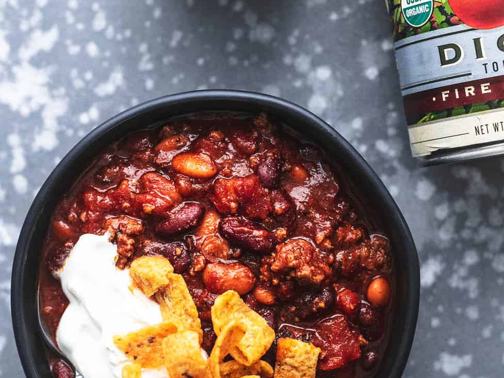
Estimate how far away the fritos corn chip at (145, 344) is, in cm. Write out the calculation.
Endpoints: (114, 343), (177, 328)
True span ≈ 2.3 cm
Apparent span = √((177 − 114)² + (343 − 328)²) = 65 px
Focal length ≈ 1620 px
Distance from the camera = focal length × true span / apparent span = 1620 × 2.3 / 65 = 57.3 cm
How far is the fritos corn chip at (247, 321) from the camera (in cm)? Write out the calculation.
Endpoints: (213, 304), (265, 353)
True span ≈ 2.6 cm
Apparent span = √((265 − 213)² + (353 − 304)²) = 71 px
Distance from the camera = focal length × true span / apparent span = 1620 × 2.6 / 71 = 59.3 cm
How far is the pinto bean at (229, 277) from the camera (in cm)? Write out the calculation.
Endpoints: (202, 276), (255, 279)
True span ≈ 2.0 cm
Apparent span = √((255 − 202)² + (279 − 276)²) = 53 px
Distance from the camera = focal length × true span / apparent span = 1620 × 2.0 / 53 = 61.1 cm
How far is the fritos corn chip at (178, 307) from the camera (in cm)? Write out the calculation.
Endpoints: (177, 274), (199, 343)
True span ≈ 2.6 cm
Apparent span = √((199 − 177)² + (343 − 274)²) = 72 px
Distance from the camera = focal length × true span / apparent span = 1620 × 2.6 / 72 = 58.5 cm
